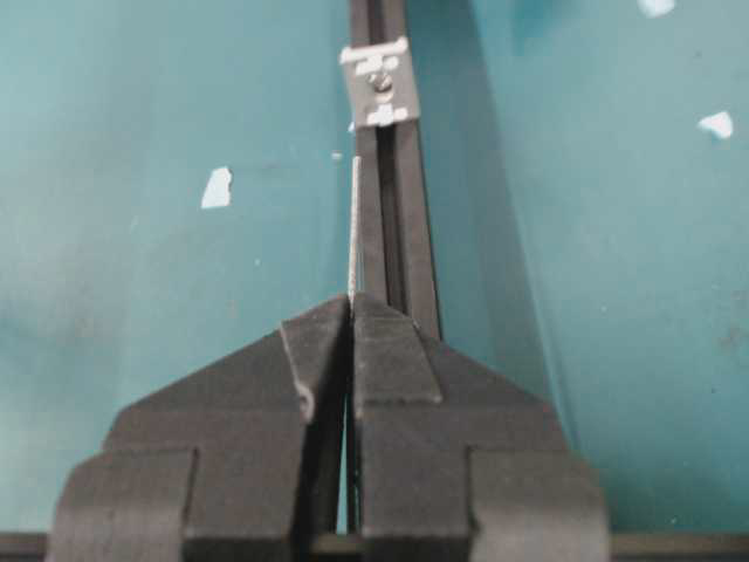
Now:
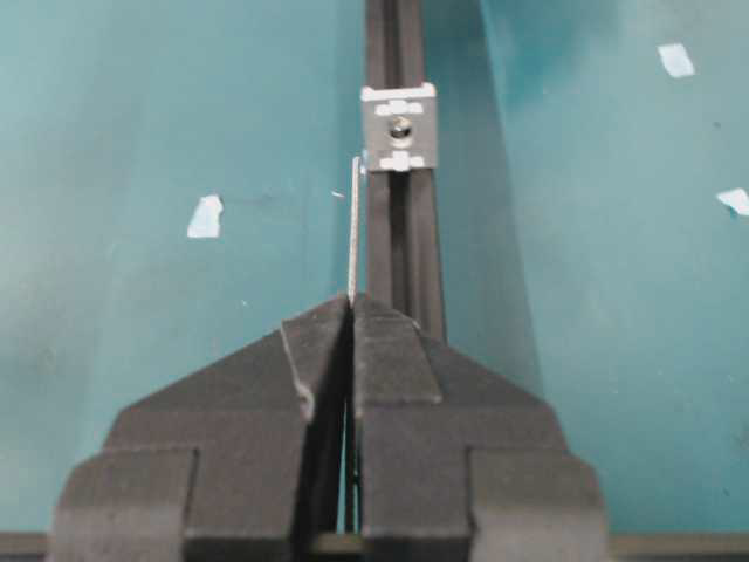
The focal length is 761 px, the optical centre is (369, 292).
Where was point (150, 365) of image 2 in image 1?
[175, 328]
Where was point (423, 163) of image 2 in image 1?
[406, 114]
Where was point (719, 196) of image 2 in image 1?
[700, 122]
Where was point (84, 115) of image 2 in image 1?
[98, 107]
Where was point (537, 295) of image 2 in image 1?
[529, 230]
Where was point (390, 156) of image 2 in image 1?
[375, 111]
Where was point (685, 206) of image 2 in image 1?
[667, 133]
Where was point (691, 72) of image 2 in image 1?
[669, 4]
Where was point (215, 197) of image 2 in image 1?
[225, 168]
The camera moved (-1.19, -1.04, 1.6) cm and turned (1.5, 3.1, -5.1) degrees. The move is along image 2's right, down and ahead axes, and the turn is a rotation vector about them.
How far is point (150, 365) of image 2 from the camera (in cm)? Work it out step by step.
Same point in image 1: (175, 328)
Lens distortion: small
Without the rotation = (175, 328) rotated by (-1.5, -3.1, 5.1) degrees = (127, 329)
Disparity in y = 329 − 365 = -36 px
Pixels from centre = 329 − 292 = 37 px
Depth = (focal length × move down − pixels from centre × move ahead) ÷ disparity = (761 × (-1.04) − 37 × 1.6) ÷ (-36) = (-791.44 − 59.2) ÷ (-36) = -850.64 ÷ (-36) = 23.6 cm
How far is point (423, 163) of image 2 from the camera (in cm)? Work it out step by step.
Same point in image 1: (406, 114)
Lens distortion: small
Without the rotation = (406, 114) rotated by (-1.5, -3.1, 5.1) degrees = (379, 137)
Disparity in x = 379 − 423 = -44 px
Pixels from centre = 379 − 369 = 10 px
Depth = (focal length × move right − pixels from centre × move ahead) ÷ disparity = (761 × (-1.19) − 10 × 1.6) ÷ (-44) = (-905.59 − 16) ÷ (-44) = -921.59 ÷ (-44) = 20.9 cm
